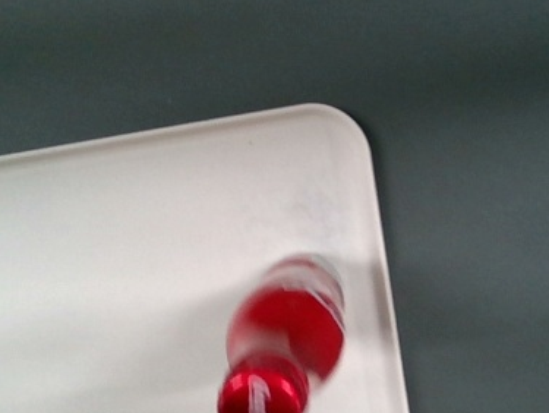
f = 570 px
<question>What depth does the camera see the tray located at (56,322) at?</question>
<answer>Its depth is about 36.3 cm.</answer>
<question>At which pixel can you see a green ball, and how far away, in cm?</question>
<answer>I can't answer that: there isn't a green ball in the photo.</answer>
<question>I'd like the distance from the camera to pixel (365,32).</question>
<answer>That's 34.0 cm.</answer>
